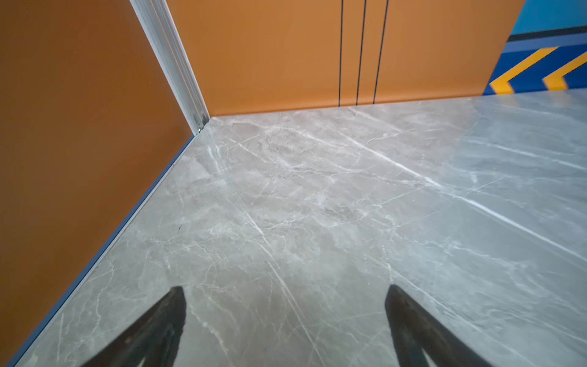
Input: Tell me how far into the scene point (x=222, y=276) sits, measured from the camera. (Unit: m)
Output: Somewhere near 0.205 metres.
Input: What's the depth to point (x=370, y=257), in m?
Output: That's 0.197 metres.
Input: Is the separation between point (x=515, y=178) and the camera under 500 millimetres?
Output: yes
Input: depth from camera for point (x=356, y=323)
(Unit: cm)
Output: Roughly 16.2 centimetres from the viewpoint.
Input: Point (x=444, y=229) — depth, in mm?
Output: Close to 205 millimetres.
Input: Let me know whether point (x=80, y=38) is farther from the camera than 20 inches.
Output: no
